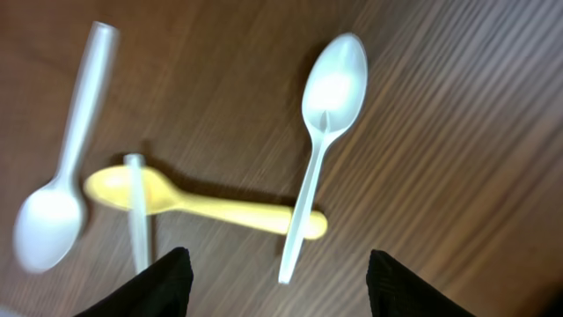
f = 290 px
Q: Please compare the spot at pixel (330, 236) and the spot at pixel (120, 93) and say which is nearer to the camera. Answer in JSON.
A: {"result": "spot at pixel (120, 93)"}
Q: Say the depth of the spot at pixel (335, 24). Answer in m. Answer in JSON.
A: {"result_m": 0.173}
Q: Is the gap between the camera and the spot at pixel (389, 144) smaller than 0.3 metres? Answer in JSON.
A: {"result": true}
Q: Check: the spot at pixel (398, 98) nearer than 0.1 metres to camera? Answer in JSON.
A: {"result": false}
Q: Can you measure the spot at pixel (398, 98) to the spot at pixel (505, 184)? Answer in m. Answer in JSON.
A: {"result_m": 0.106}
